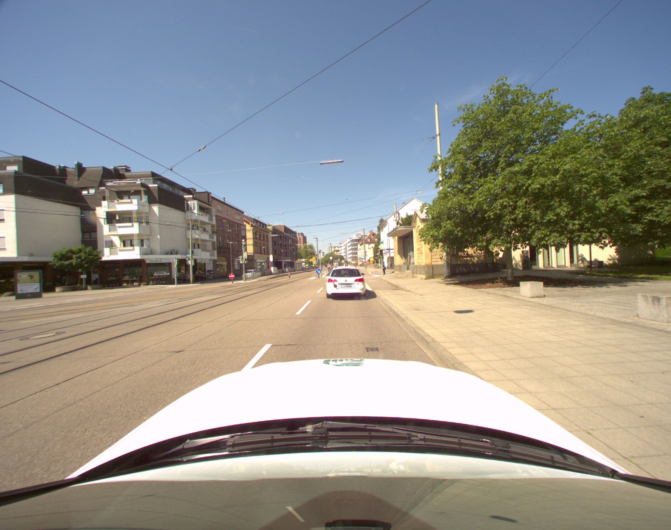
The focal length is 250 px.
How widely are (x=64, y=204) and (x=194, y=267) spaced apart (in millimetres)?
15428

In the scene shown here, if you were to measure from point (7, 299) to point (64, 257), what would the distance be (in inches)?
225

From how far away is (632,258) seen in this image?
19.7 metres

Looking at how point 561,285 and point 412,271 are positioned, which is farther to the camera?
point 412,271

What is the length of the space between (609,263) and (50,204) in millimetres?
54455

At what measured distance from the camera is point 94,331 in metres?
6.96

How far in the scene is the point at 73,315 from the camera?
1029cm

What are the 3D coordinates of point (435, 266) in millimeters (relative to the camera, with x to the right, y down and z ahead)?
(7287, 250, 19123)

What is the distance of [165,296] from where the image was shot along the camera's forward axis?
16.2 m

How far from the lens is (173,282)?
109 ft

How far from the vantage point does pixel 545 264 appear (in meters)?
20.5

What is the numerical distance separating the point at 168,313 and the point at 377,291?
30.4 feet

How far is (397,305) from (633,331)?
204 inches

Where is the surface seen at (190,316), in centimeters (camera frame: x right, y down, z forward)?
(-519, 181, 870)

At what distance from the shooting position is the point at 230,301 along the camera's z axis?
39.6 ft

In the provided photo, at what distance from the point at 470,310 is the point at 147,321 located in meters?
9.87

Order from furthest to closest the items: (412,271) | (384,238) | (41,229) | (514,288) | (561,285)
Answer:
(384,238), (41,229), (412,271), (561,285), (514,288)

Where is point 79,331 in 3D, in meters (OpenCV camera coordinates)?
(-7.22, 1.87, 6.94)

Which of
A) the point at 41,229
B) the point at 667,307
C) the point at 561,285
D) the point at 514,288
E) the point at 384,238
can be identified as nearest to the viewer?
the point at 667,307

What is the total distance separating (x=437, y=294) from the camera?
35.0 ft

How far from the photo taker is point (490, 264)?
62.3 ft

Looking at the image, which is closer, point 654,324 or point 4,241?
point 654,324

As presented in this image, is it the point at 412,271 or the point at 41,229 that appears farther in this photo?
the point at 41,229
